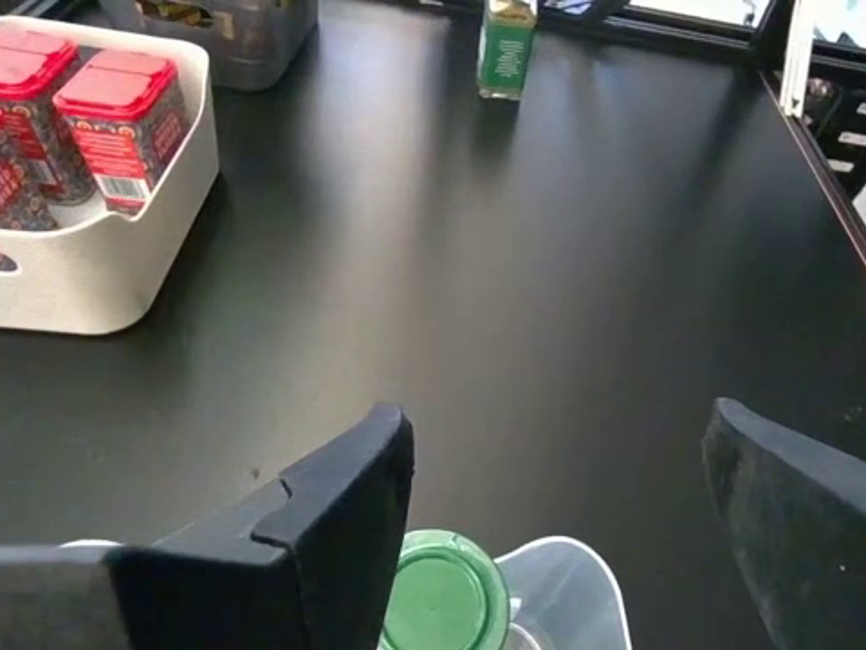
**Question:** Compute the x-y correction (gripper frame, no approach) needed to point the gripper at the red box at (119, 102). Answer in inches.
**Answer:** left by 8.8 inches / up by 2.6 inches

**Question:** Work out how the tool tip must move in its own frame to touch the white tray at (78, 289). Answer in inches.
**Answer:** left by 8.9 inches / down by 1.0 inches / forward by 7.4 inches

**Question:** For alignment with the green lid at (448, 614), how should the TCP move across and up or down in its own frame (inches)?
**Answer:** left by 1.0 inches / down by 2.8 inches

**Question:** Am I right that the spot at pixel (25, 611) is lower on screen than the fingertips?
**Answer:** yes

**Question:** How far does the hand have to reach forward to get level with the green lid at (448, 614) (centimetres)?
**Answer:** 2.8 centimetres

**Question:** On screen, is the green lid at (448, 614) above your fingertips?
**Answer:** no

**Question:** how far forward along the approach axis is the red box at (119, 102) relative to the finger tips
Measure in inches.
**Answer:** 9.8 inches

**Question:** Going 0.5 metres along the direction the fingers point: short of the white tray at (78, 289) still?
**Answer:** no

